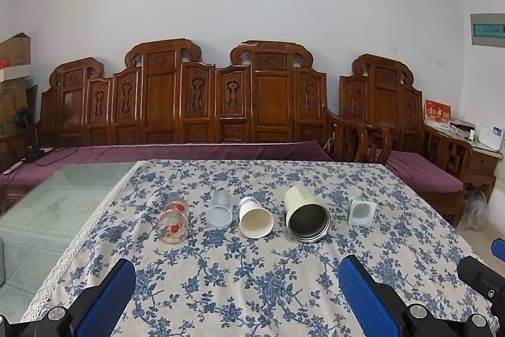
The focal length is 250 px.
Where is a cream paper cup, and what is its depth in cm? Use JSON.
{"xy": [255, 219], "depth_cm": 52.1}
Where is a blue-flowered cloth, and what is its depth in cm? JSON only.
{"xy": [234, 328], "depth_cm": 32.9}
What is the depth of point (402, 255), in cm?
45.5
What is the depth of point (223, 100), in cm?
151.4
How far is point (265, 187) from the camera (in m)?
0.746
